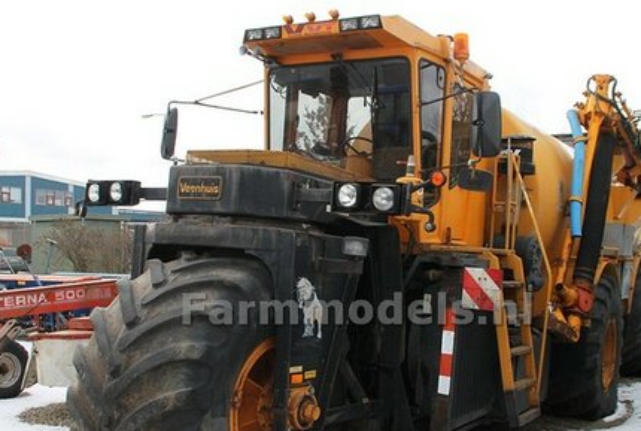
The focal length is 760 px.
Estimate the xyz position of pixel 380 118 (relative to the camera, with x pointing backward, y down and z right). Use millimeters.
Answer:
(-5246, -666, 417)

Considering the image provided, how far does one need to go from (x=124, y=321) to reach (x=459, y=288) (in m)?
2.22

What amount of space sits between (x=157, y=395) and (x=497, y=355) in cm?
276

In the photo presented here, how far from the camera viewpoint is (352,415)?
4.38 meters

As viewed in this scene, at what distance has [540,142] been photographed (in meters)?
7.19

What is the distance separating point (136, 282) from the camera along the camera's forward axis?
385 cm

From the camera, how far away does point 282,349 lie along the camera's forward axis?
3.85 meters

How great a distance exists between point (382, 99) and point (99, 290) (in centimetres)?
452

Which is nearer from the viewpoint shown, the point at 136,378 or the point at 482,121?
the point at 136,378

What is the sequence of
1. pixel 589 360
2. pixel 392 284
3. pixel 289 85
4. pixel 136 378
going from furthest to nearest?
1. pixel 589 360
2. pixel 289 85
3. pixel 392 284
4. pixel 136 378

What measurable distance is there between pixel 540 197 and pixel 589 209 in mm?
523

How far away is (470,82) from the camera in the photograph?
19.2 feet

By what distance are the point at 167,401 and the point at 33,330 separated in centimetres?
354

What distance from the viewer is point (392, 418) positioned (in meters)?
4.79

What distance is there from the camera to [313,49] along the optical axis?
17.7 ft

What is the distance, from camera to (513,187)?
6009mm

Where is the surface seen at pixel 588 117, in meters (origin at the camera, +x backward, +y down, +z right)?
(-6.93, -0.91, 2.47)

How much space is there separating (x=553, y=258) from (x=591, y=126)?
1.27 meters

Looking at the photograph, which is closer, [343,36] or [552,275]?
[343,36]

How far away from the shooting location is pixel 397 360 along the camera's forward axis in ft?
15.4

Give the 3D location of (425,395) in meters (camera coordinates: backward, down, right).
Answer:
(-4.82, 1.16, 0.68)

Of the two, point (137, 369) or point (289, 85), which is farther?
point (289, 85)

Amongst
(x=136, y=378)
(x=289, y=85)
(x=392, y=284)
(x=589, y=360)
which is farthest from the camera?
(x=589, y=360)
